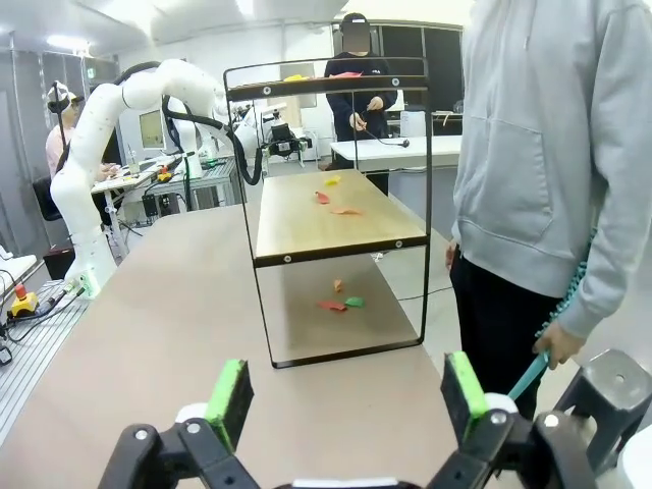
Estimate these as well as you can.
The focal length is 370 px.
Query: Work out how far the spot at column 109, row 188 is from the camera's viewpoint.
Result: It's about 219.4 centimeters away.
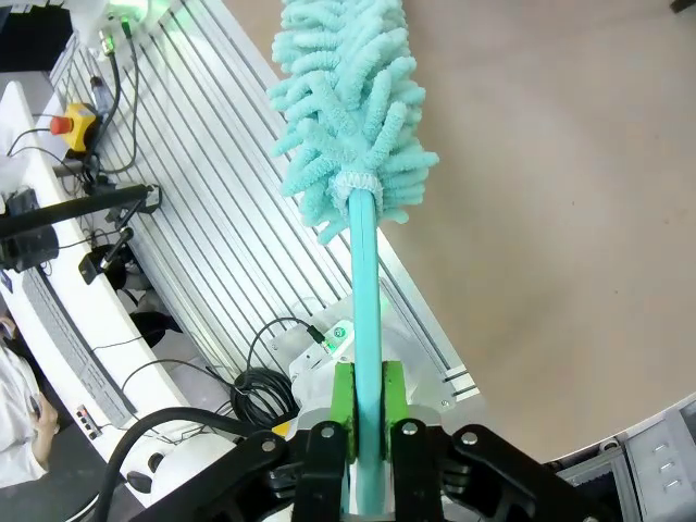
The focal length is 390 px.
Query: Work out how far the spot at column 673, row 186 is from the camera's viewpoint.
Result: It's about 28.1 centimeters away.
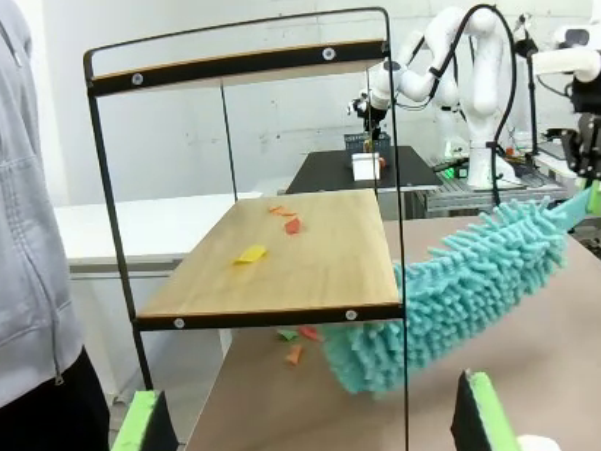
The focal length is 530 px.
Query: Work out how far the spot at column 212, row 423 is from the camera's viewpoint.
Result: It's about 50.3 centimeters away.
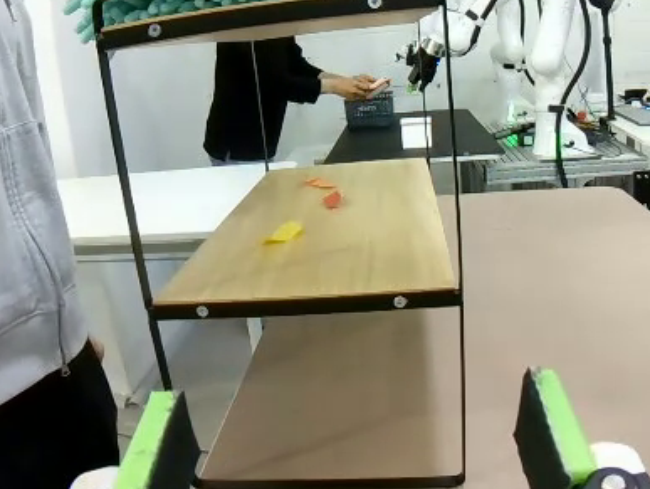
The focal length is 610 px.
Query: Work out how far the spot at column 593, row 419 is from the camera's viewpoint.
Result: It's about 47.0 centimeters away.
